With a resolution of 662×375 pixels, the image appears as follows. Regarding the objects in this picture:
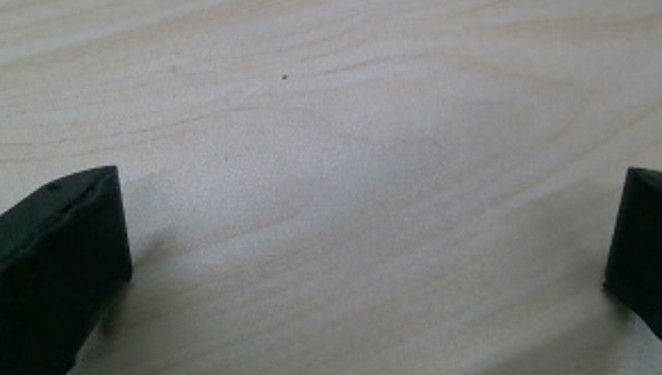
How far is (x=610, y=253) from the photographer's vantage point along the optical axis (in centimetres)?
9.4

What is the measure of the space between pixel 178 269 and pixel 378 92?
0.06 meters

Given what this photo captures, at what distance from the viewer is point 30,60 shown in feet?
0.39

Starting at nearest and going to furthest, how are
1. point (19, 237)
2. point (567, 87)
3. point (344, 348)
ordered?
point (19, 237) < point (344, 348) < point (567, 87)

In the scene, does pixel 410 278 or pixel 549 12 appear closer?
pixel 410 278

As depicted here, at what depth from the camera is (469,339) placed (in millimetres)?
93

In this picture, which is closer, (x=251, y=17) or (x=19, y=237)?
(x=19, y=237)

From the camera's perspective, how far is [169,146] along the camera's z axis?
0.11 meters

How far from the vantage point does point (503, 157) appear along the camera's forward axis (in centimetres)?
10.7

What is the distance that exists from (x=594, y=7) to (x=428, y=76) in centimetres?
5.0

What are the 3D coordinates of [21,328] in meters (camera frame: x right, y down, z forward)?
(-0.039, 0.018, 0.062)

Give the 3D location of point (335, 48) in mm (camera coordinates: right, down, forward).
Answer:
(1, -34, 119)

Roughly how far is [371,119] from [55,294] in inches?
2.77

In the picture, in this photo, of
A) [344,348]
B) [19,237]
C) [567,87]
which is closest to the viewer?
[19,237]

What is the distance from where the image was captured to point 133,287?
9.6cm

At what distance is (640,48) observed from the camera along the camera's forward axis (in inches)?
4.69

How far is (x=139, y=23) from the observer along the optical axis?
12.2 cm

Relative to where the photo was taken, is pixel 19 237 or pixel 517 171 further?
pixel 517 171

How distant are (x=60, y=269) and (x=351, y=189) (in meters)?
0.06

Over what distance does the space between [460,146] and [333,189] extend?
3.0cm

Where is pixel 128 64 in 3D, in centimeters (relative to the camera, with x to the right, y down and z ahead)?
(-4.9, -3.0, 11.7)

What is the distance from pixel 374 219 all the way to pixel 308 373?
0.03 m

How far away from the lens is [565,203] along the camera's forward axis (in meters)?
0.10
